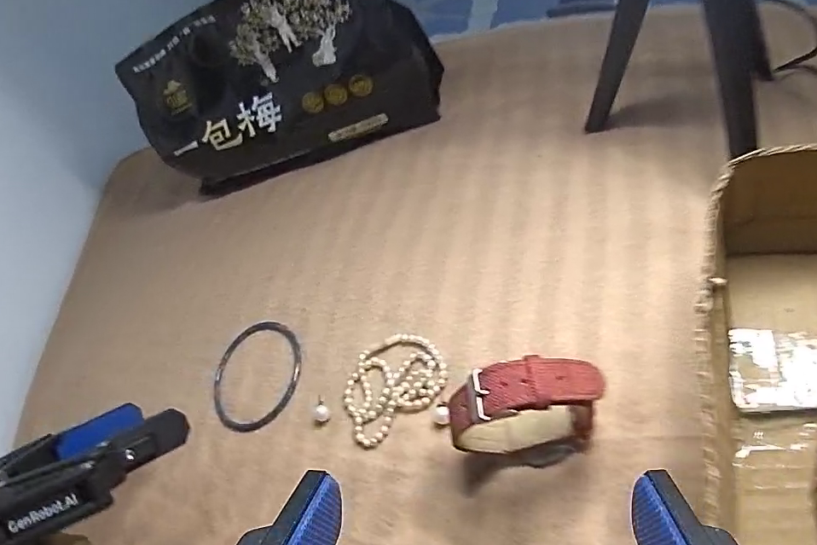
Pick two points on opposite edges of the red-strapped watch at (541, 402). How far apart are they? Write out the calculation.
True span ~ 5.7 cm
Edge pixels: (449, 409), (598, 399)
Span in pixels = sqrt((598 - 449)**2 + (409 - 399)**2) = 149 px
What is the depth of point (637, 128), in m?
0.29
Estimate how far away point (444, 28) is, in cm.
43.7
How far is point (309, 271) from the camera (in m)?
0.32
